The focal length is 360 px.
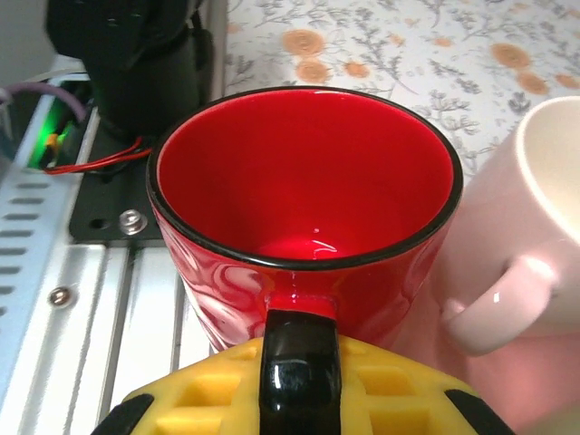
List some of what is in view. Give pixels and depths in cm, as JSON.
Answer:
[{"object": "pale pink mug", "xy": [517, 245], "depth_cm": 12.0}]

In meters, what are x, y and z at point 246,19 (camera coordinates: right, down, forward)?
(-0.042, -0.183, 0.325)

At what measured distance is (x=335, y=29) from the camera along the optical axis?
13.02 inches

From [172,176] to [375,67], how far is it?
0.834ft

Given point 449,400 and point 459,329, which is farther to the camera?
point 459,329

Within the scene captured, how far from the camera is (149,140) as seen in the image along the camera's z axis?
0.727 feet

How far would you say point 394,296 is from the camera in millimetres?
91

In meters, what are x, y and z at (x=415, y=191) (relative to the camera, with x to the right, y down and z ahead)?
(0.042, -0.009, 0.122)

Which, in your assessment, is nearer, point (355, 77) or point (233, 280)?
point (233, 280)

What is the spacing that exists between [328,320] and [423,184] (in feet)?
0.21

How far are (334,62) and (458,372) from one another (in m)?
0.25

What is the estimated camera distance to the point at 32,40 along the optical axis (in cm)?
28.9

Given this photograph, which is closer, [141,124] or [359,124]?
[359,124]

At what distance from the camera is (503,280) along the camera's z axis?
113 millimetres

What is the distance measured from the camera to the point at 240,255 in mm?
77

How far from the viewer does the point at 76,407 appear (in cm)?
15.4

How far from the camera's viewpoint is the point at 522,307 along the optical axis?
10.6cm

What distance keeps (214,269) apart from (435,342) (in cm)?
14.5
